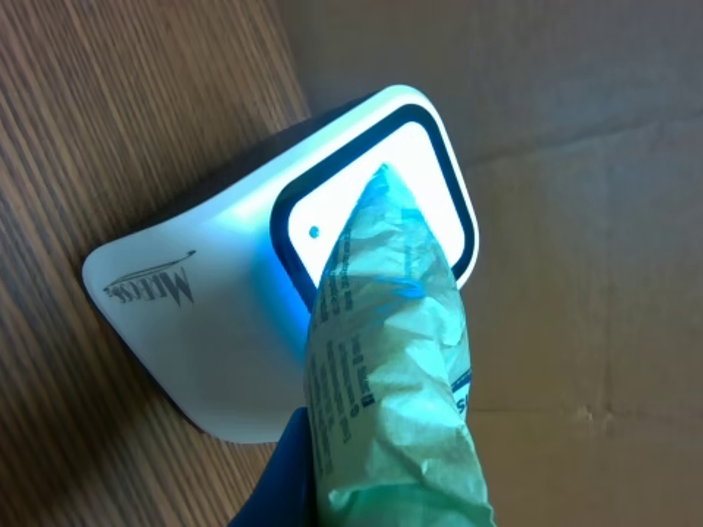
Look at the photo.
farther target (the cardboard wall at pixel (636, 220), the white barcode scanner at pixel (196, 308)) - the cardboard wall
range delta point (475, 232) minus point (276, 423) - 3.1 centimeters
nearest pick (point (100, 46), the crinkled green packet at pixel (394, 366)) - the crinkled green packet at pixel (394, 366)
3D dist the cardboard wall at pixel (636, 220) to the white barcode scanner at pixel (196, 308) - 18.7 centimeters
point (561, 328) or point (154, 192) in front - point (154, 192)
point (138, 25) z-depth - 17.9 centimeters
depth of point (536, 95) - 21.2 centimeters
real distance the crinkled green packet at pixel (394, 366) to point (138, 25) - 17.4 centimeters
